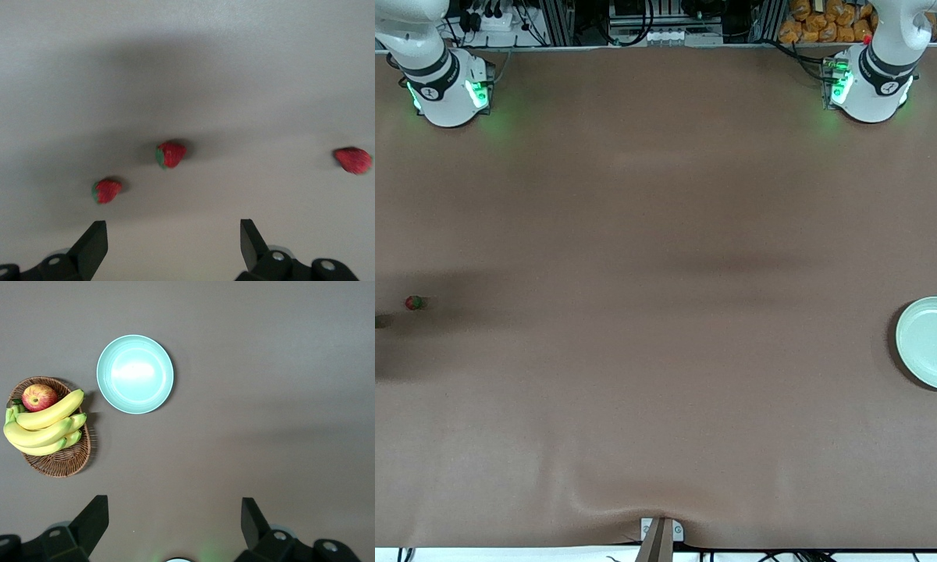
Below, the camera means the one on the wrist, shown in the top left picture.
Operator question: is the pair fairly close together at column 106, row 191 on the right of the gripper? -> no
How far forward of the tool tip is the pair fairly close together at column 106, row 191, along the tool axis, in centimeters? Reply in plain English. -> Only counting the approach direction, the pair fairly close together at column 106, row 191 is forward of the fingertip plane by 12.7 cm.
